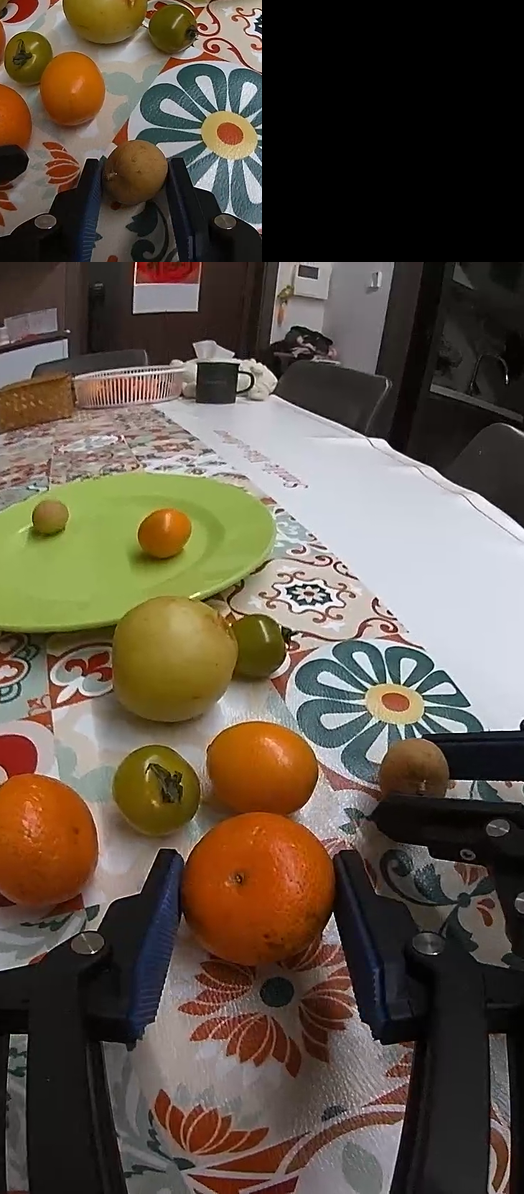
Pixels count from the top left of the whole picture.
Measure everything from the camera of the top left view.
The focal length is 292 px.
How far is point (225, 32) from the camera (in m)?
0.181
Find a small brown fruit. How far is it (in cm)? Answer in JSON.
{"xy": [136, 172], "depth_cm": 10.3}
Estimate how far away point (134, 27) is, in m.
0.159
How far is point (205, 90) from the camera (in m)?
0.155
